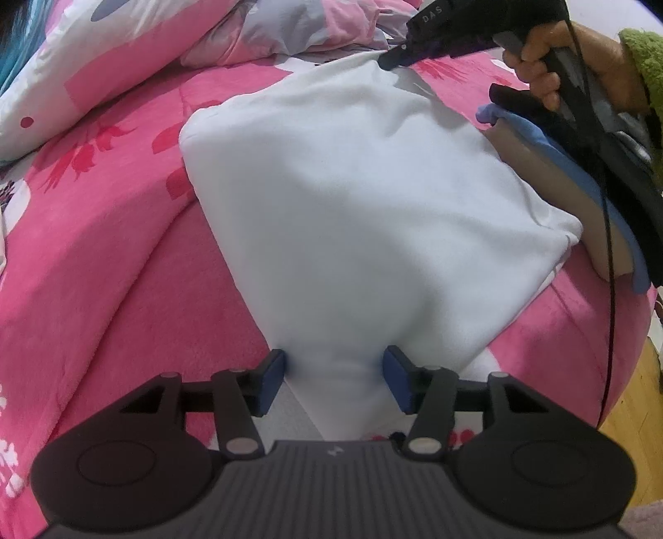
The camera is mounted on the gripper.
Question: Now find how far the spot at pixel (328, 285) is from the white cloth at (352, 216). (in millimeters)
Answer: Around 45 millimeters.

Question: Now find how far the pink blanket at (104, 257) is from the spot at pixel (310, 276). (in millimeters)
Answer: Around 168 millimeters.

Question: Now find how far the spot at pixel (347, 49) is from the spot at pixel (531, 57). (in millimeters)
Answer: Around 378 millimeters.

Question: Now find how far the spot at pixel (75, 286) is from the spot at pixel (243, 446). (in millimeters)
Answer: Around 216 millimeters.

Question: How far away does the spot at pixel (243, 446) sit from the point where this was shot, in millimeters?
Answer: Depth: 61 millimeters.

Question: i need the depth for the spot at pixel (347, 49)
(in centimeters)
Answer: Close to 41.8 centimeters.

